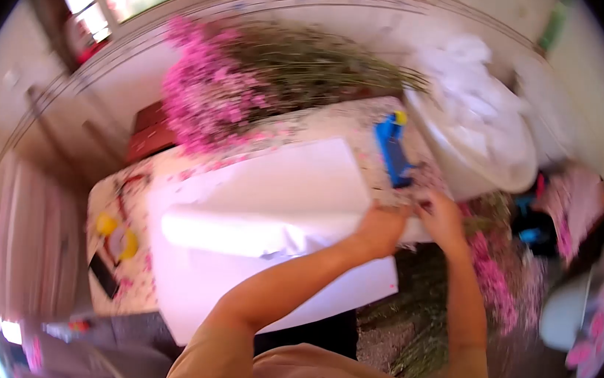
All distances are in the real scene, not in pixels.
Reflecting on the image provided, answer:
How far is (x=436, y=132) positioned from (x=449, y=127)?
2.77 inches

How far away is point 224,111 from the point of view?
568 millimetres

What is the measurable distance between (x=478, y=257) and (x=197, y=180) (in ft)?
4.384

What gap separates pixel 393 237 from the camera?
0.370 meters

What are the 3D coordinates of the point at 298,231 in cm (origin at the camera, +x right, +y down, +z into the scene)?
(-0.6, 7.8, 41.2)

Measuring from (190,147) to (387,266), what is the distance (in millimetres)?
621

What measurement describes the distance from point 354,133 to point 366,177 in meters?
0.151

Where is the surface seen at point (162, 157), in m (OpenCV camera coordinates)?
(-0.441, -0.108, 0.621)

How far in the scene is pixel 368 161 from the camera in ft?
2.073

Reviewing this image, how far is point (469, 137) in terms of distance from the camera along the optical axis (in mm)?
642

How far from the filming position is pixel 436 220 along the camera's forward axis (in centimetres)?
37.2

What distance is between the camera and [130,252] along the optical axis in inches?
19.89

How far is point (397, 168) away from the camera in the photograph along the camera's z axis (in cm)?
57.6

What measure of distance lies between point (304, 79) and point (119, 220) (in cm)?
71.4

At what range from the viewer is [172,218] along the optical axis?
52.7cm

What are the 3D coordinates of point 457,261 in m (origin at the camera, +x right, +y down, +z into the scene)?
(0.275, 0.122, 0.317)

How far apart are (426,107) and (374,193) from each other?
39.9 centimetres

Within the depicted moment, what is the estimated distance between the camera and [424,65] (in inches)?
33.82
